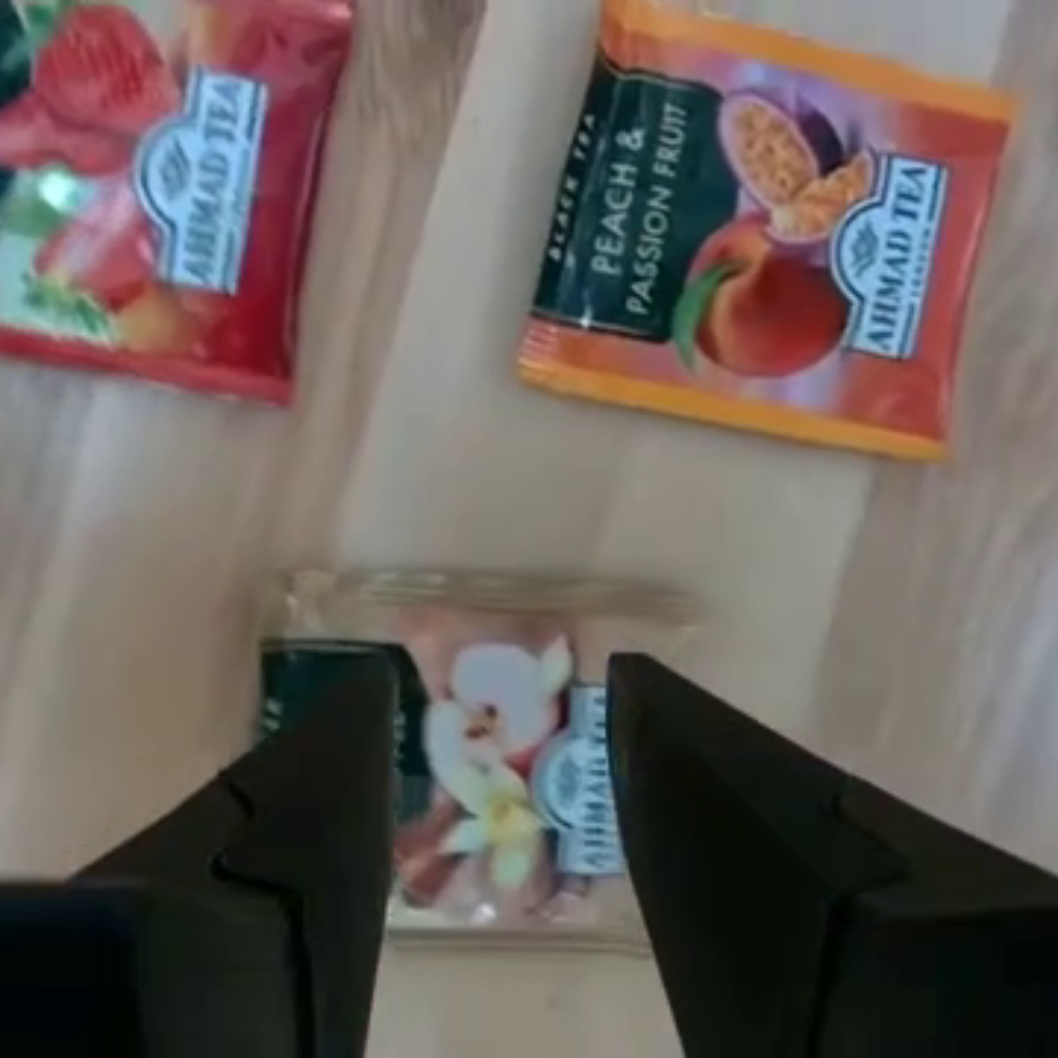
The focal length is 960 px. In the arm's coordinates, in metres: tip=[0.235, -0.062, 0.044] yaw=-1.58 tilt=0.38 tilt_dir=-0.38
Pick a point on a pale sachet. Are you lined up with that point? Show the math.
Pale sachet: pixel (489, 800)
Spot straight below the gripper: (439, 652)
Offset right in the image ≈ 0.008 m
Offset up in the image ≈ -0.027 m
Image right, in the arm's axes = (cos(yaw), sin(yaw)) = (cos(-1.58), sin(-1.58)) = (-0.009, -1.000)
Image up, in the arm's axes = (-sin(yaw), cos(yaw)) = (1.000, -0.009)
Move = offset right * image right + offset up * image up = 0.008 * (-0.009, -1.000) + (-0.027) * (1.000, -0.009) = (-0.027, -0.008) m
Goal = tip + move = (0.235, -0.062) + (-0.027, -0.008) = (0.208, -0.070) m
Distance to move = sqrt((-0.027)^2 + (-0.008)^2) = 0.028 m
Lined up (within 0.02 m)? 0.028 >= 0.02, so no
